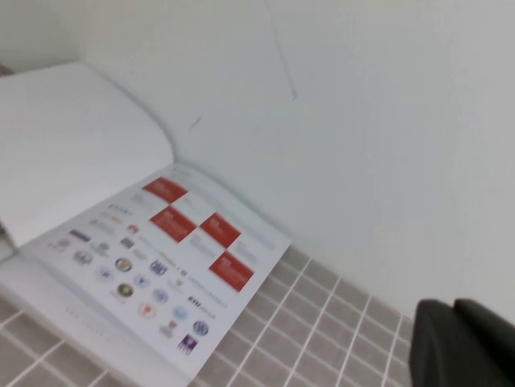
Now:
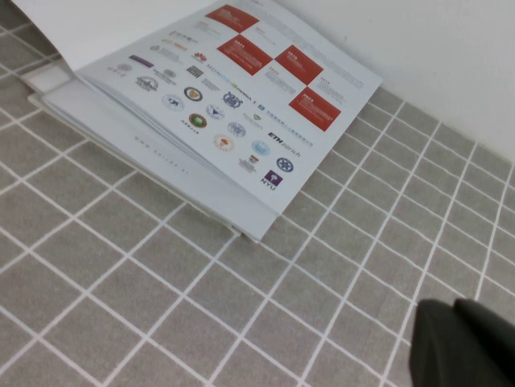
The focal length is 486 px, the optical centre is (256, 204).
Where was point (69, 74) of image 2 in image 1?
[13, 249]
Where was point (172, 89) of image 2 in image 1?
[105, 262]
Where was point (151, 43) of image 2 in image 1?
[91, 217]
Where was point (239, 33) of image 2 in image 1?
[170, 204]
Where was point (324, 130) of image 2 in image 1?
[239, 290]
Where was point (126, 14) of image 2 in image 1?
[69, 193]
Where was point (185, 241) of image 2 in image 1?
out of view
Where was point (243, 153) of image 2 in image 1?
[164, 319]
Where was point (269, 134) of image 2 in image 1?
[189, 298]
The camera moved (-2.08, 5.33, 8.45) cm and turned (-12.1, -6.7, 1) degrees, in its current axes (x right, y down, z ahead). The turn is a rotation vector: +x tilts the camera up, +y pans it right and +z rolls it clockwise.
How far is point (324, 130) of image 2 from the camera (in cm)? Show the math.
In image 1: (239, 290)
Lens distortion: small
Corrected for the turn = (239, 290) rotated by (12.1, 6.7, -1) degrees = (297, 186)
Parallax in y = 186 − 130 = 56 px
Pixels from centre = 186 − 204 = -18 px
Depth = (focal length × move down − pixels from centre × move ahead) ÷ parallax = (486 × 5.33 − (-18) × 8.45) ÷ 56 = (2590.38 − (-152.1)) ÷ 56 = 2742.48 ÷ 56 = 49.0 cm
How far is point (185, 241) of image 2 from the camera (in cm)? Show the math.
In image 1: out of view, so can't triangulate
Estimated depth ≈ 36.2 cm
